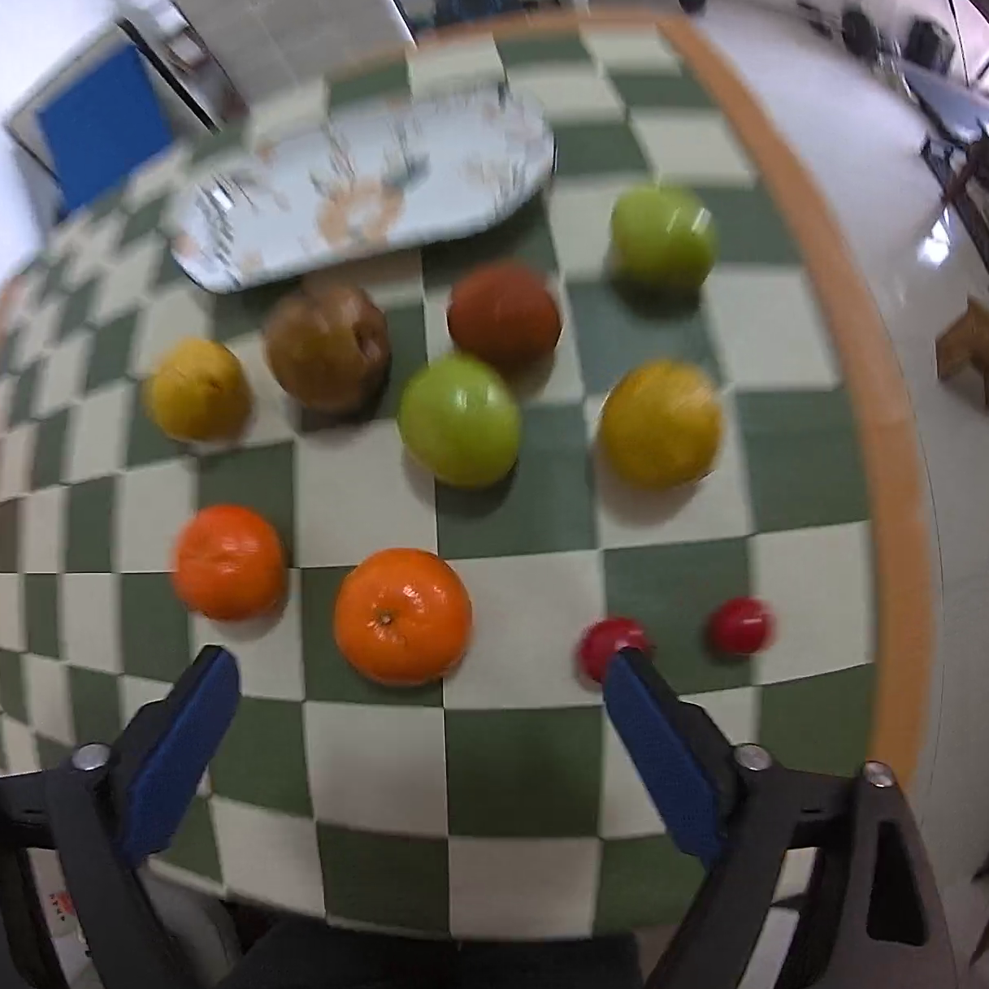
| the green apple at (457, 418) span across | 50 mm |
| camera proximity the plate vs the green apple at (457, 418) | the green apple |
